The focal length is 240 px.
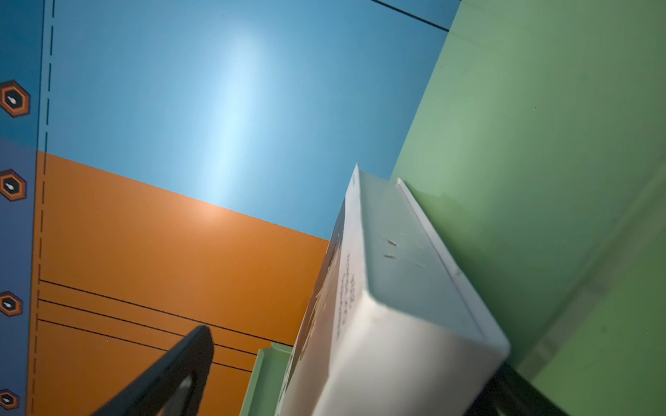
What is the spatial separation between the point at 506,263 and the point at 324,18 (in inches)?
13.72

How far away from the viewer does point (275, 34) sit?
318 mm

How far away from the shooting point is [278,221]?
38.4 cm

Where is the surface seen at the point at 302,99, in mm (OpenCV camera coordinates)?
(-44, -146, 340)

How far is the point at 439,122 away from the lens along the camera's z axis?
0.183 m

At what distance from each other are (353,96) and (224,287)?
14.02 inches

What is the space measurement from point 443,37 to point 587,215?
346mm

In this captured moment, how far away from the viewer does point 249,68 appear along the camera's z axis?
32.7 centimetres

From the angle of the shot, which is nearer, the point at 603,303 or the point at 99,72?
the point at 603,303

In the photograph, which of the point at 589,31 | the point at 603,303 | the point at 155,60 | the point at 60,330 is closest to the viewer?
the point at 603,303

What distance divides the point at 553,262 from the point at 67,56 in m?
0.529

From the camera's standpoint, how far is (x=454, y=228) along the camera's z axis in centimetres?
13.1

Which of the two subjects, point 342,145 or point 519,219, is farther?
point 342,145

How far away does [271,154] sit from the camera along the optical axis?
1.173 ft

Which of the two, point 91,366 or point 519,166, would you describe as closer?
point 519,166

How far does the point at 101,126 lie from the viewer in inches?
13.18

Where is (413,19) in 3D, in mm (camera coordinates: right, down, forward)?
(108, -239, 321)

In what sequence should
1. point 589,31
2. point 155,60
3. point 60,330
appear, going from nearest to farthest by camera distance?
point 589,31, point 155,60, point 60,330

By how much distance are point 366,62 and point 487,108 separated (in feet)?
0.810

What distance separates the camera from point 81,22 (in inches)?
11.89

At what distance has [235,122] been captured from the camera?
0.344 m

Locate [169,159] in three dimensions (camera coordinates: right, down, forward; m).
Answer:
(-0.244, -0.068, 0.352)

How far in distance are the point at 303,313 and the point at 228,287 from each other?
13.4cm
